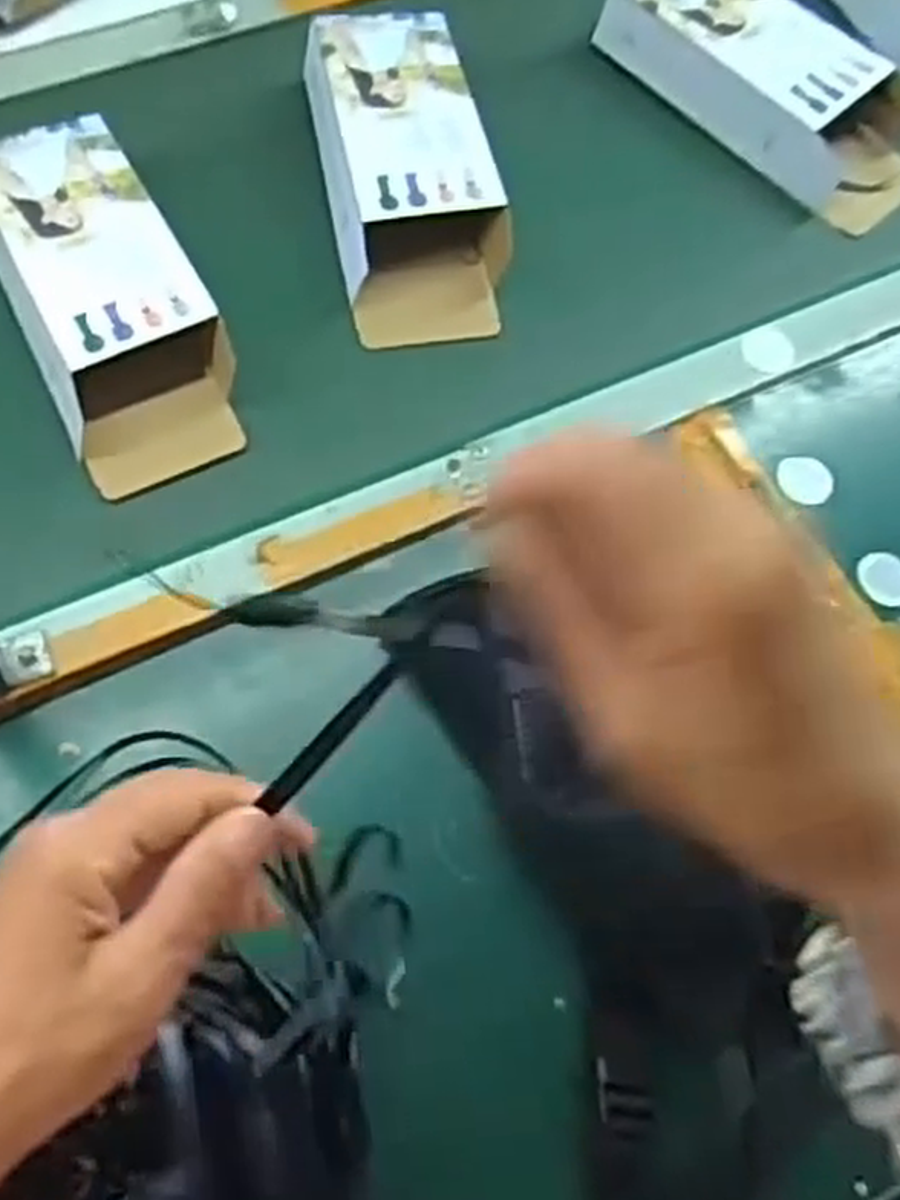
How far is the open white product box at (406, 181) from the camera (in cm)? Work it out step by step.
Endpoints: (380, 13), (446, 345)
Physical size ≈ 23.1 cm
Size in the image = sqrt((446 - 380)^2 + (345 - 13)^2) = 338 px
Focal length ≈ 1190 px
Distance from the camera = focal length * physical size / size in the image = 1190 * 23.1 / 338 = 81.3 cm
